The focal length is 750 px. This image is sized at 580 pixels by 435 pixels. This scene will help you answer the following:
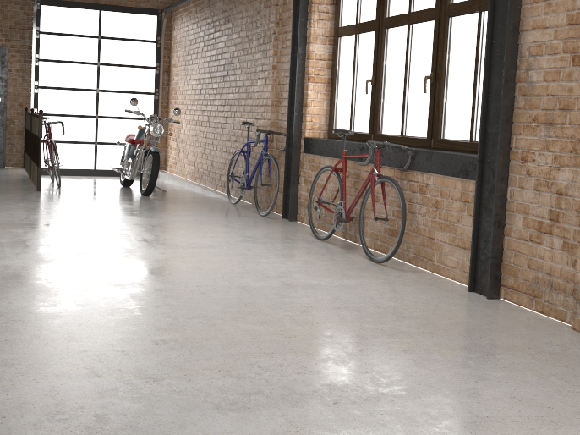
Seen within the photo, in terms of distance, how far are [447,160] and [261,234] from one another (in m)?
2.20

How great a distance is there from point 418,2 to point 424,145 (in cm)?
124

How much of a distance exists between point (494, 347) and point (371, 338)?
623mm

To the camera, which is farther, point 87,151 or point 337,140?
point 87,151

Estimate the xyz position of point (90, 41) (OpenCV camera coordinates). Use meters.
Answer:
(-3.57, -3.13, 13.07)

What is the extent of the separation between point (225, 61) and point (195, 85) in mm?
1573

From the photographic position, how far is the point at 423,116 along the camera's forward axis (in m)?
6.34

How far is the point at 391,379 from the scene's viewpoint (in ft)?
11.0

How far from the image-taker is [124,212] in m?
8.07

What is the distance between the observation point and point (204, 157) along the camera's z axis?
452 inches

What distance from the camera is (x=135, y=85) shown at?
13.5m

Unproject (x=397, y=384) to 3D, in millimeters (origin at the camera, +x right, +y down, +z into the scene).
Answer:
(462, 716, 3300)

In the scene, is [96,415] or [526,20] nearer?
[96,415]

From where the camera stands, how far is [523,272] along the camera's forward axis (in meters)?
4.82

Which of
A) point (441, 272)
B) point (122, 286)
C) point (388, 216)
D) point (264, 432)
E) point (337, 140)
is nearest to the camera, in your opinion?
point (264, 432)

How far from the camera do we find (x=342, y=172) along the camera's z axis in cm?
666

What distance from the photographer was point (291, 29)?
827 cm

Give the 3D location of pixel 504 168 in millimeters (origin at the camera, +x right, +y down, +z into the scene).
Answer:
(1385, -318, 4912)

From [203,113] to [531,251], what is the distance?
7.57 meters

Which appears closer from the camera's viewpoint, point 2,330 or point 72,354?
point 72,354

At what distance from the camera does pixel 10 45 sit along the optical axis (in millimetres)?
12557

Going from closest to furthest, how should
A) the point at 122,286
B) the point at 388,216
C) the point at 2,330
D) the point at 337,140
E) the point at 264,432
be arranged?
the point at 264,432 < the point at 2,330 < the point at 122,286 < the point at 388,216 < the point at 337,140

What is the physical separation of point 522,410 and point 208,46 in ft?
29.9
